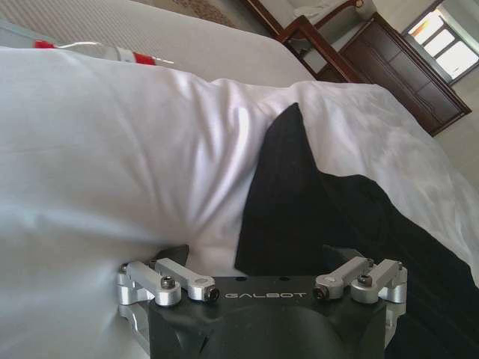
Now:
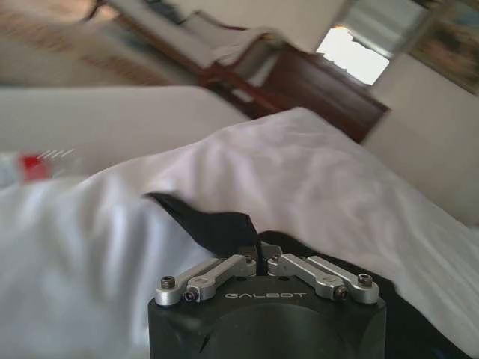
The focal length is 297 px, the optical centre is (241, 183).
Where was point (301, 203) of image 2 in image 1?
[385, 166]
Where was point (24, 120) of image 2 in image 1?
[130, 27]
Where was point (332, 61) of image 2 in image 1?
[421, 46]
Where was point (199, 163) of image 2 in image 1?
[301, 98]
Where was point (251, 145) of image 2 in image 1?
[339, 101]
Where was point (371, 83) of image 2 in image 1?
[456, 78]
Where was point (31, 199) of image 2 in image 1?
[179, 74]
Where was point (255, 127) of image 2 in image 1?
[338, 89]
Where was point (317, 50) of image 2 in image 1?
[409, 31]
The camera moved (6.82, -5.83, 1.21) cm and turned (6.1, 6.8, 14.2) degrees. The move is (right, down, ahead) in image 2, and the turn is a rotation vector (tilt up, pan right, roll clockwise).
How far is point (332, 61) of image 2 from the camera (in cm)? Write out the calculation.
Match in image 1: (421, 46)
Lens distortion: small
Corrected for the turn = (421, 46) rotated by (-6.1, -6.8, -14.2) degrees = (339, 57)
Parallax in x = 339 - 332 = 7 px, too small to triangulate
Depth ~ 310.1 cm
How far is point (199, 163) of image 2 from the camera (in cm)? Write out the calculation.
Match in image 1: (301, 98)
Lens distortion: small
Corrected for the turn = (301, 98) rotated by (-6.1, -6.8, -14.2) degrees = (246, 125)
Parallax in x = 246 - 199 = 47 px
Pixels from centre = 246 - 241 = 5 px
Depth = (focal length * move right - pixels from centre * move ahead) / parallax = (297 * 6.82 - 5 * 1.21) / 47 = (2025.54 - 6.05) / 47 = 2019.49 / 47 = 43.0 cm
